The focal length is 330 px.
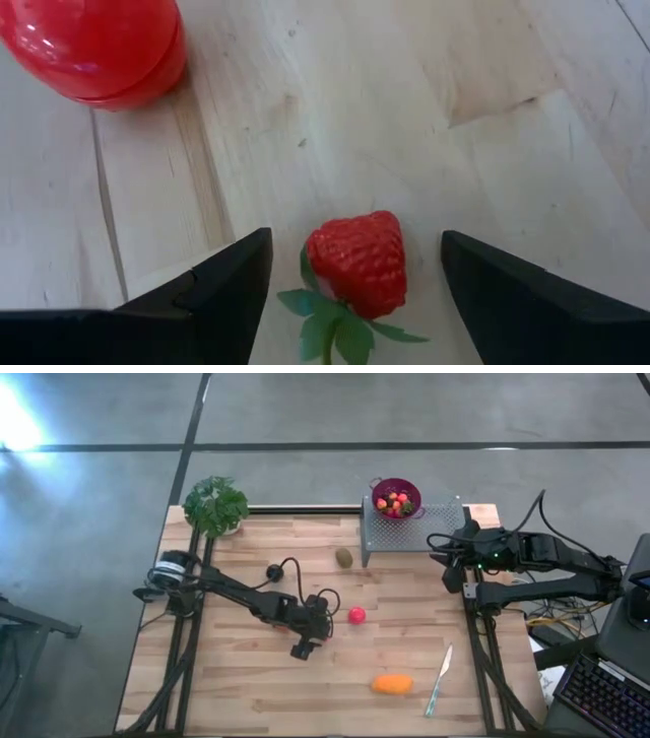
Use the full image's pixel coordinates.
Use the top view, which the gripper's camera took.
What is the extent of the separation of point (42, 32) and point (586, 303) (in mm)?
152

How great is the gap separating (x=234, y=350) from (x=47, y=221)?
0.103 metres

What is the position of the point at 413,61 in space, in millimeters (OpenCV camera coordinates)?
(33, -48, 126)

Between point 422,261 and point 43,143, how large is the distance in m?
0.157

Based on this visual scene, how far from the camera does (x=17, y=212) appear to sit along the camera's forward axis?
12.8 cm

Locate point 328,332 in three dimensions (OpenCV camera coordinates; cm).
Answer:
(0.0, 4.2, 9.3)

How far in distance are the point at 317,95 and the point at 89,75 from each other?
75mm

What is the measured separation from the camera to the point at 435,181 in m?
0.115

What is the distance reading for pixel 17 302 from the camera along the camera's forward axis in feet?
0.392

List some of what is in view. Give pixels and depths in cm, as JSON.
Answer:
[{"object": "red strawberry", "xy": [355, 264], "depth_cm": 8.5}]

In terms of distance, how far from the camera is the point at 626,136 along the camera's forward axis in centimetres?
11.2

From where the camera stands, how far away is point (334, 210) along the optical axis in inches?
4.58

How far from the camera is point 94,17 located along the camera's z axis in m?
0.097

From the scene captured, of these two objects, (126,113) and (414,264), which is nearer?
(414,264)

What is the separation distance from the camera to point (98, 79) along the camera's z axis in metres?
0.104

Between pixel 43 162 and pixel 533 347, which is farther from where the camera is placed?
pixel 43 162

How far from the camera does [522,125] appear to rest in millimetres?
117

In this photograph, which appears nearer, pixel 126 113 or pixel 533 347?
pixel 533 347
